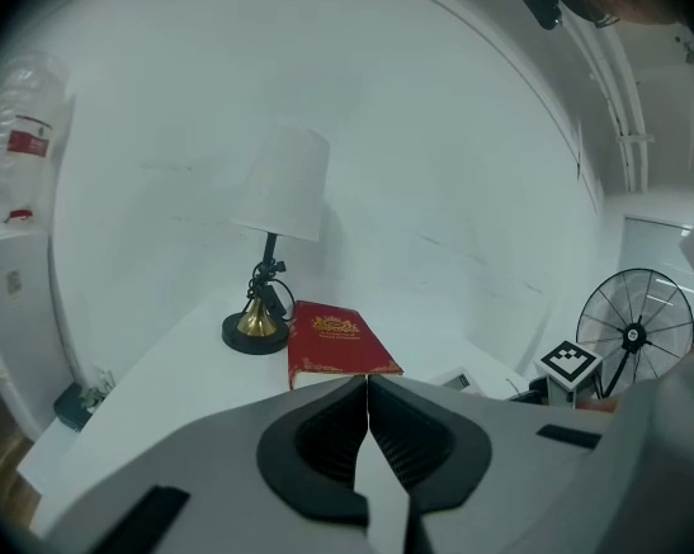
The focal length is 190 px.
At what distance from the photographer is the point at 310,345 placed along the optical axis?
304 mm

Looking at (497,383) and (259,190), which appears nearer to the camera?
(259,190)

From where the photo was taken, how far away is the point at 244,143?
1.186ft

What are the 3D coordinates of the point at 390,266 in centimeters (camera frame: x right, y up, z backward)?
(12.0, 2.9, -52.4)

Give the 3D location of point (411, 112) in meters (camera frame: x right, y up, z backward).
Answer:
(0.176, 0.478, -0.437)

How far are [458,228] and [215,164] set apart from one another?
2.271ft

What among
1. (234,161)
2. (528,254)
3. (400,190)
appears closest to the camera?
(234,161)

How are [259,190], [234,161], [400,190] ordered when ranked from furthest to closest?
1. [400,190]
2. [234,161]
3. [259,190]

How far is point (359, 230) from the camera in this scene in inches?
18.96

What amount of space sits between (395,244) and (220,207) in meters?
0.44

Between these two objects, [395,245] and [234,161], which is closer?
[234,161]

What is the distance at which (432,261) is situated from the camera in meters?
0.55

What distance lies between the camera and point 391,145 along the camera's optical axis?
44.9 centimetres

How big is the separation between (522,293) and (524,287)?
0.113 ft

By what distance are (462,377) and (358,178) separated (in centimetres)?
47.3

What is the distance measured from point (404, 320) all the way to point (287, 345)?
0.37 metres

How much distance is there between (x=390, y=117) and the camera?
0.43 meters

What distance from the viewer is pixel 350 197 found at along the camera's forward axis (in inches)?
18.01

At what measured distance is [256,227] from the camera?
9.74 inches

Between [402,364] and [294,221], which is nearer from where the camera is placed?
[294,221]

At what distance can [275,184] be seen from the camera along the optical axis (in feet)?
0.82

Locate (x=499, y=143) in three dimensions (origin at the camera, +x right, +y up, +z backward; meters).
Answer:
(0.571, 0.524, -0.525)

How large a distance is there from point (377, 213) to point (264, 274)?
31.7 cm
